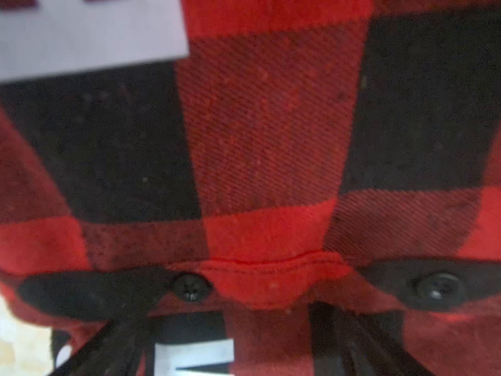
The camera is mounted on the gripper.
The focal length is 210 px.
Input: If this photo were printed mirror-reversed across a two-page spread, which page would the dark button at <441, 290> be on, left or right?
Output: left
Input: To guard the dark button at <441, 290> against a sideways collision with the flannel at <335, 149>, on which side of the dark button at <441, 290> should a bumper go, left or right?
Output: left
